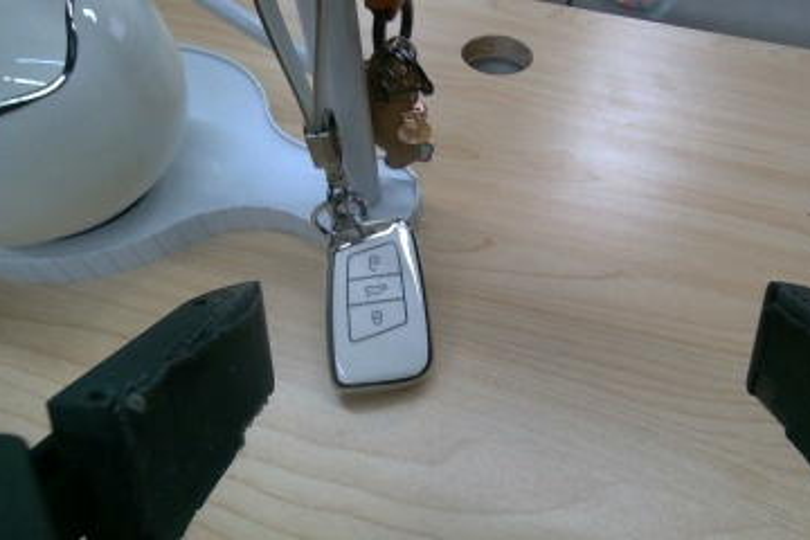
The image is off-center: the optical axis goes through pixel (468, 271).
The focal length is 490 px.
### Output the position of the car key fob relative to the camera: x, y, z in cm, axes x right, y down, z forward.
[-3.4, 1.9, 18.6]

